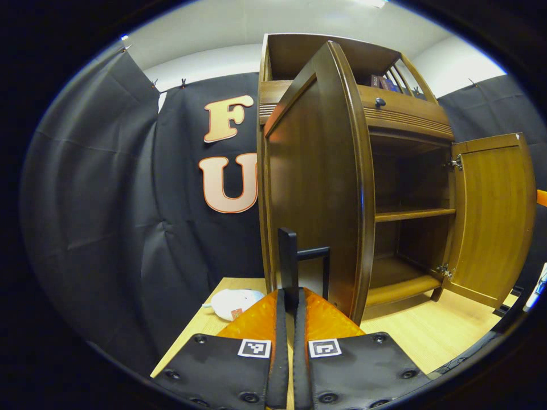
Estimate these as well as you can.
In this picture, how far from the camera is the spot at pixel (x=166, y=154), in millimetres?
880 mm.
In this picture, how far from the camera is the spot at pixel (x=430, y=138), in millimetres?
326 mm.
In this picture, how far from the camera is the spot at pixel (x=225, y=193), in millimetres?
905 mm.
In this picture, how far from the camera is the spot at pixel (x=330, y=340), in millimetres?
58 mm.
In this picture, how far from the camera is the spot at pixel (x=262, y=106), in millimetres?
356 mm.
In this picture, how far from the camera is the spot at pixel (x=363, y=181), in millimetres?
106 mm.
